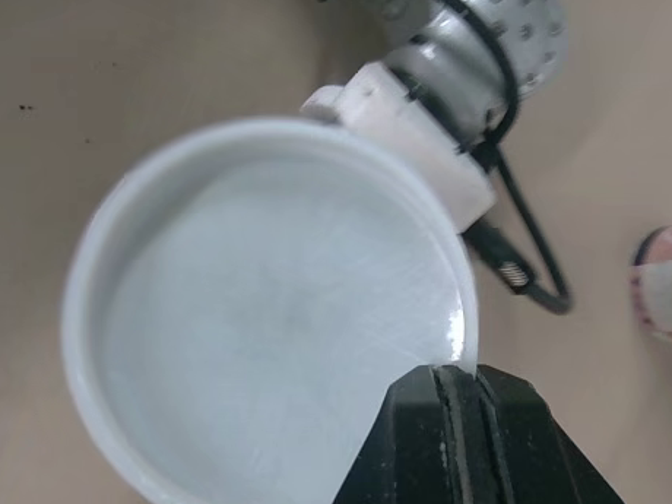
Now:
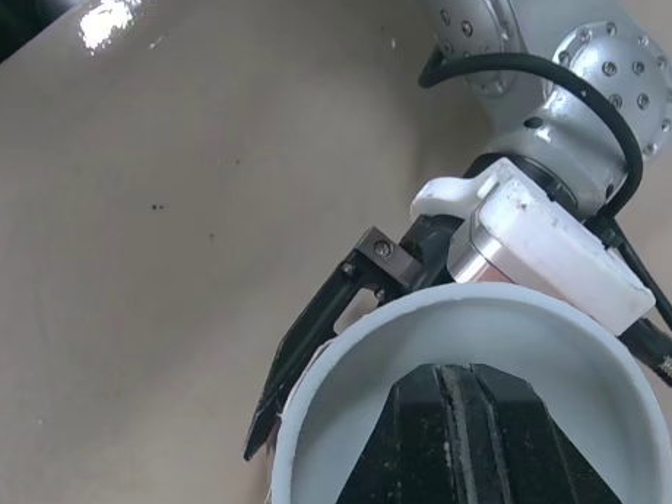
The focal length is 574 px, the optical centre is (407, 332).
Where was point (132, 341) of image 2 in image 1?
[17, 244]
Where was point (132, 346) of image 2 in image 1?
[18, 250]
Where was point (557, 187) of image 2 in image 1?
[437, 107]
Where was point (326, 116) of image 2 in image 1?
[223, 24]
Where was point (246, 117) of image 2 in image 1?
[137, 18]
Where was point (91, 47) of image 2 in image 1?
out of view
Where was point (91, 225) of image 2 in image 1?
out of view
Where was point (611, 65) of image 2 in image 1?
out of view
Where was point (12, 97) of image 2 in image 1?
out of view
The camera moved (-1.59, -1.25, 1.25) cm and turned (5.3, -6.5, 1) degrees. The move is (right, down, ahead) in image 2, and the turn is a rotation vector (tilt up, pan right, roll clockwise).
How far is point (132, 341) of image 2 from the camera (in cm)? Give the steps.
Same point in image 1: (17, 244)
Lens distortion: small
Corrected for the turn = (17, 244) rotated by (-5.3, 6.5, -1) degrees = (108, 308)
Parallax in y = 308 - 341 = -33 px
Pixels from centre = 308 - 332 = -24 px
Depth = (focal length * move down - pixels from centre * move ahead) / parallax = (574 * (-1.25) - (-24) * 1.25) / (-33) = (-717.5 - (-30)) / (-33) = -687.5 / (-33) = 20.8 cm
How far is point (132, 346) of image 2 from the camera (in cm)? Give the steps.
Same point in image 1: (18, 250)
Lens distortion: small
Corrected for the turn = (18, 250) rotated by (-5.3, 6.5, -1) degrees = (108, 313)
Parallax in y = 313 - 346 = -33 px
Pixels from centre = 313 - 332 = -19 px
Depth = (focal length * move down - pixels from centre * move ahead) / parallax = (574 * (-1.25) - (-19) * 1.25) / (-33) = (-717.5 - (-23.75)) / (-33) = -693.75 / (-33) = 21.0 cm
